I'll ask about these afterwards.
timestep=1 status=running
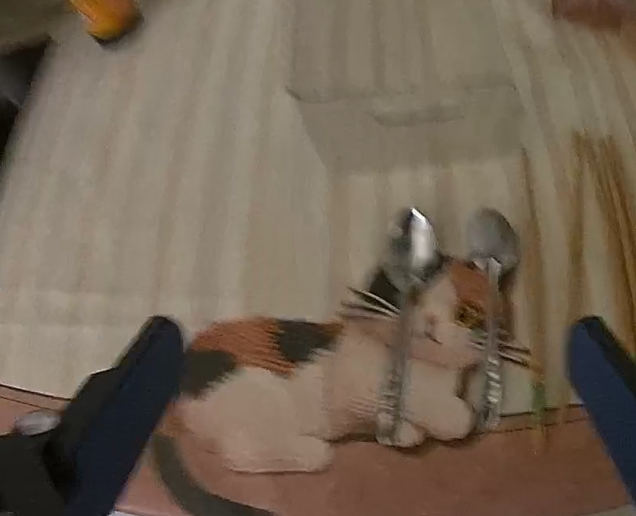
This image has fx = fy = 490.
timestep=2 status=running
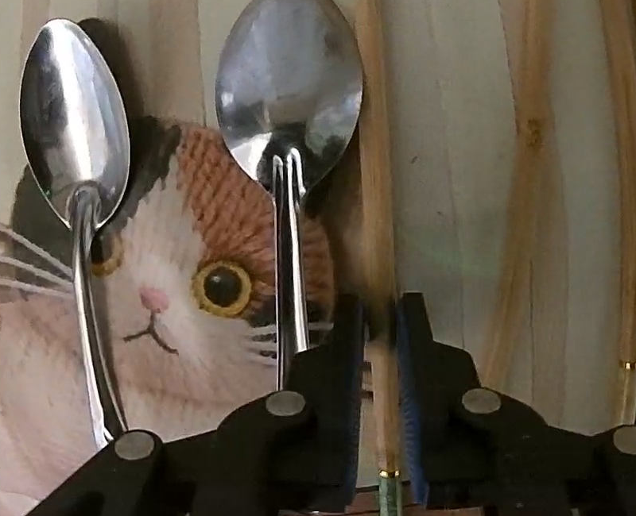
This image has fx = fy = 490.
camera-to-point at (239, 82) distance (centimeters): 11.4
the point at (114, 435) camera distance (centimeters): 14.1
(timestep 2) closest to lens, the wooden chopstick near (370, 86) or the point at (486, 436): point at (486, 436)
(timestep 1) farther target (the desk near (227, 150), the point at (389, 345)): desk near (227, 150)
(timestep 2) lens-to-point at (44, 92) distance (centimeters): 10.4
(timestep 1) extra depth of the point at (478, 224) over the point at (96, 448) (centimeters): 27.2
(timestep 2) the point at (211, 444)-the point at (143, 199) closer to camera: point at (211, 444)
